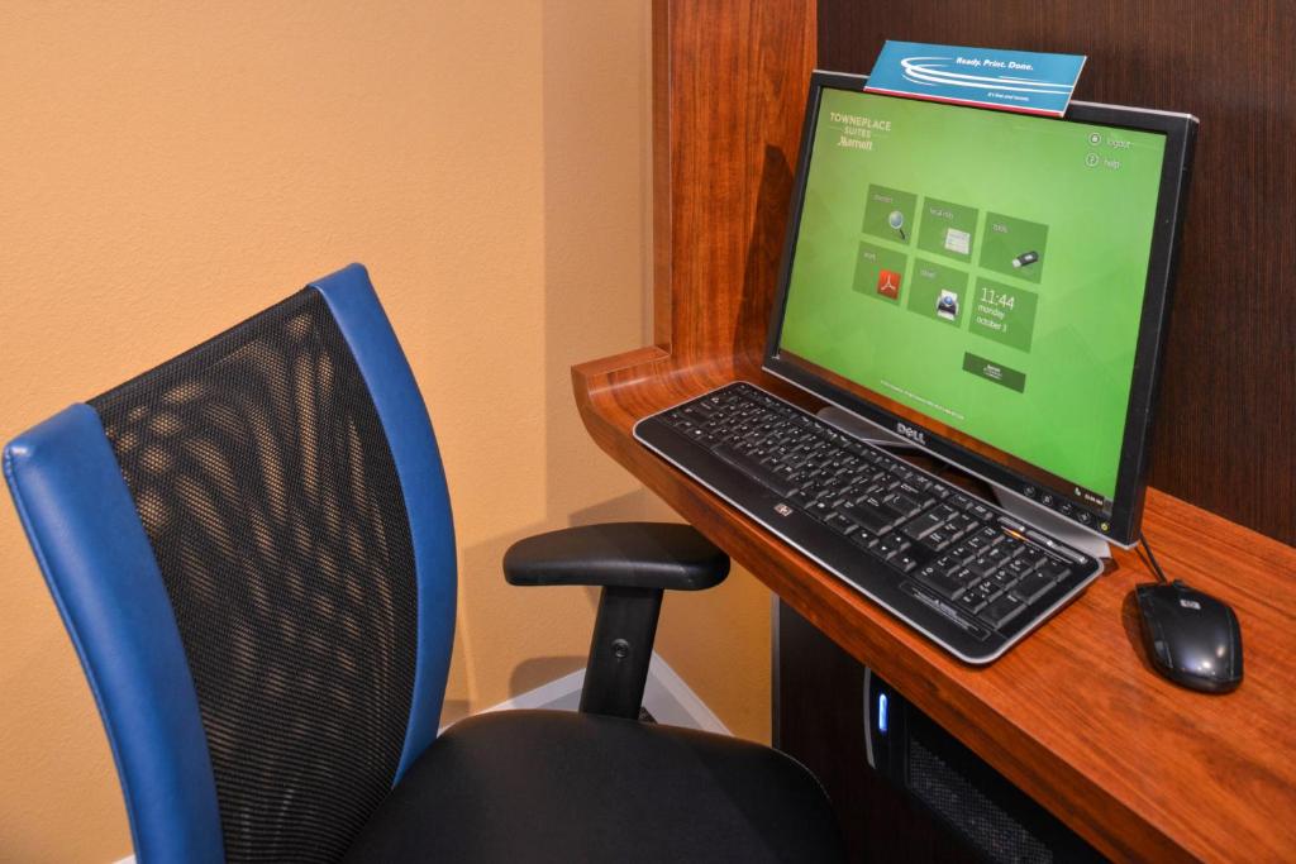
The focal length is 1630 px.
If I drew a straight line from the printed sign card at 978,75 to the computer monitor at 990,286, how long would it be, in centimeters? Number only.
19
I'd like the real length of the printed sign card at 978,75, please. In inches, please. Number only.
7
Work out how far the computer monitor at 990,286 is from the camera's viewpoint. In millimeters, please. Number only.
1462
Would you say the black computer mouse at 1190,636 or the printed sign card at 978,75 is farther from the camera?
printed sign card
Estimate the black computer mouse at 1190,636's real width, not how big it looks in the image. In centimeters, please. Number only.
7
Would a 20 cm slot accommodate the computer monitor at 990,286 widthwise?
no
